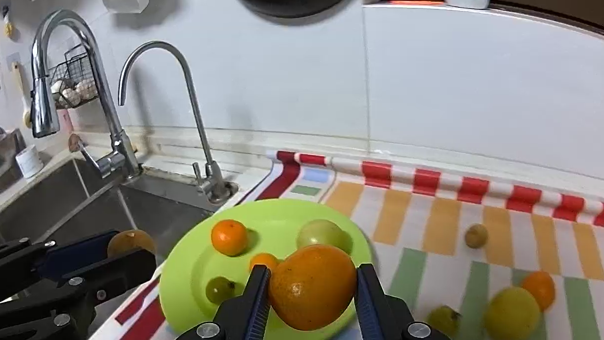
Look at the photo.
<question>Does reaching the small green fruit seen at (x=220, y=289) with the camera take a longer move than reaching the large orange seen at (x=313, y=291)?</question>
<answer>Yes</answer>
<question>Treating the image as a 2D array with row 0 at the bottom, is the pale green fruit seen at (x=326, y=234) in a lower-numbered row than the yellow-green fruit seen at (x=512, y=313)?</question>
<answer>No</answer>
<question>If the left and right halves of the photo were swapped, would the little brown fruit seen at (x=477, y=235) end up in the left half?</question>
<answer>Yes</answer>
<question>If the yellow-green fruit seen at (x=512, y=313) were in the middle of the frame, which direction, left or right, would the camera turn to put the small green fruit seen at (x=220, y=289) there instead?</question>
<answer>Left</answer>
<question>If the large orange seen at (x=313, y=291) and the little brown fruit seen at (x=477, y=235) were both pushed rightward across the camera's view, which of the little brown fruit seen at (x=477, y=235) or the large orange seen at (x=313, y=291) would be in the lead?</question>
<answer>The little brown fruit</answer>
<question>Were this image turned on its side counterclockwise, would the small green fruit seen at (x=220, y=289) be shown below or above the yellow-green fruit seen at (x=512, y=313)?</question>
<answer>Below</answer>
